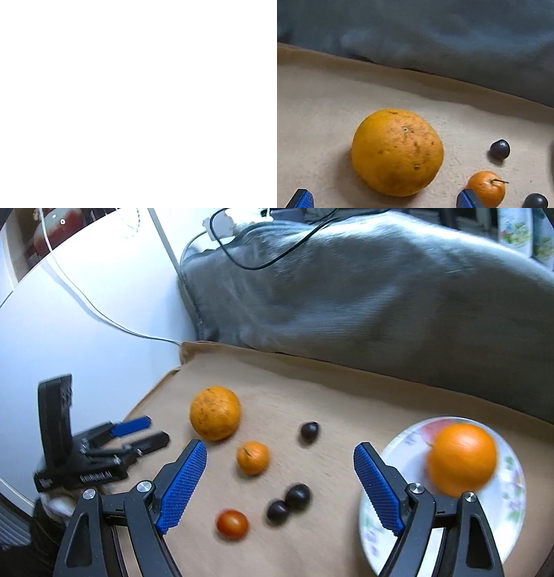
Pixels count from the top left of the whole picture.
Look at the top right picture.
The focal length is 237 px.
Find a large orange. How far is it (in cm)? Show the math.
Position in the image: (397, 152)
Edge pixels: (363, 119), (428, 185)
Apparent size = √((428 - 363)² + (185 - 119)²) = 93 px
Real size ≈ 7.0 cm
Distance from the camera = focal length · real size / apparent size = 237 · 7.0 / 93 = 17.8 cm
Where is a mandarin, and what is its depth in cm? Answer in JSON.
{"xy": [486, 188], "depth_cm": 18.1}
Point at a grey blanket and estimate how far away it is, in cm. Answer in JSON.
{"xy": [428, 1], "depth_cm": 22.8}
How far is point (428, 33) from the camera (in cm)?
24.8
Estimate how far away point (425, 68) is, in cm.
28.4
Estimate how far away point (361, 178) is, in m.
0.19
